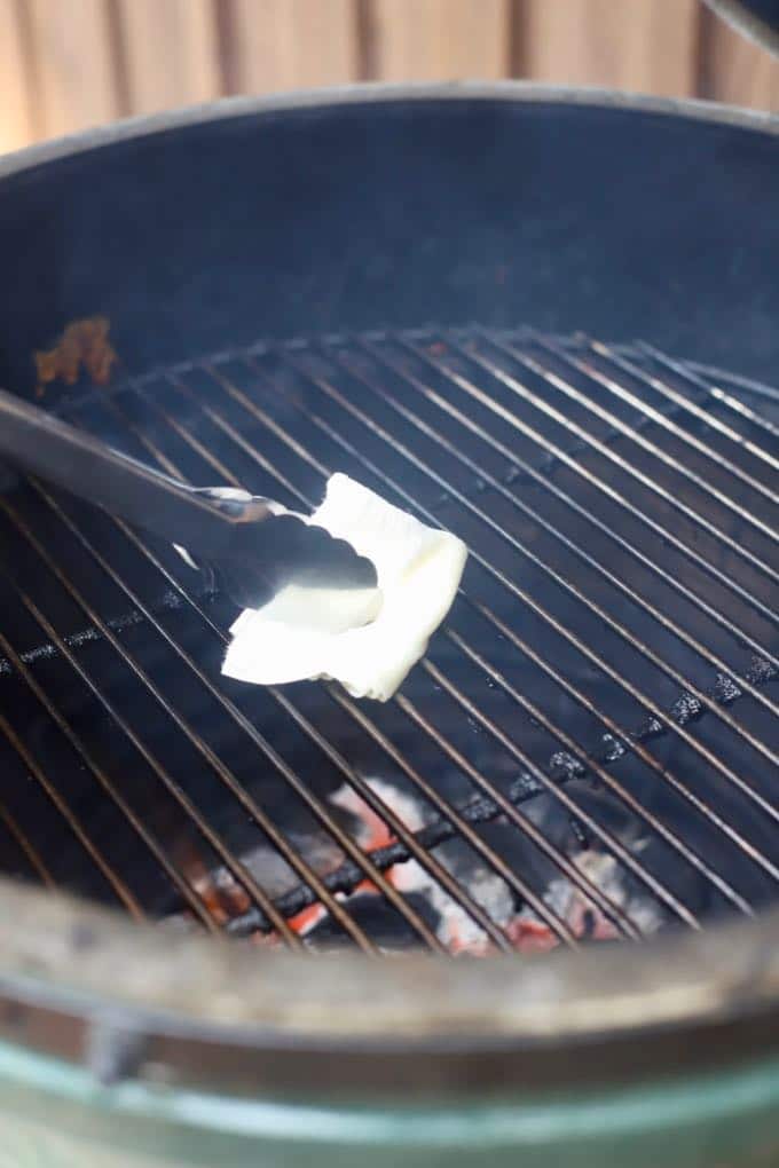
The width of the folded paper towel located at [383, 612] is 90 mm.
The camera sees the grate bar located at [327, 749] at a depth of 905 mm.
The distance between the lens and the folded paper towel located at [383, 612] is 950 mm.
